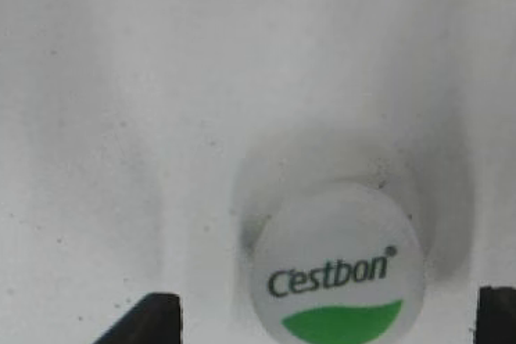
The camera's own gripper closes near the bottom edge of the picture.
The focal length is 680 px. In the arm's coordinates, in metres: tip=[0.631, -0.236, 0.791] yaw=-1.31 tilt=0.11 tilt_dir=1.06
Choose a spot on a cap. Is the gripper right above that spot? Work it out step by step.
Cap: at (336, 271)
Where the gripper would land: (330, 342)
Gap right in the picture ~ 0.002 m
Gap up in the picture ~ 0.015 m
Picture right, in the arm's axes = (cos(yaw), sin(yaw)) = (cos(-1.31), sin(-1.31)) = (0.258, -0.966)
Picture up, in the arm's axes = (-sin(yaw), cos(yaw)) = (0.966, 0.258)
Move = gap right * picture right + gap up * picture up = 0.002 * (0.258, -0.966) + 0.015 * (0.966, 0.258) = (0.015, 0.002) m
Target = tip + move = (0.631, -0.236) + (0.015, 0.002) = (0.646, -0.234) m
Length of the move = sqrt(0.015**2 + 0.002**2) = 0.015 m
Lined up (within 0.02 m)? 0.015 < 0.02, so yes
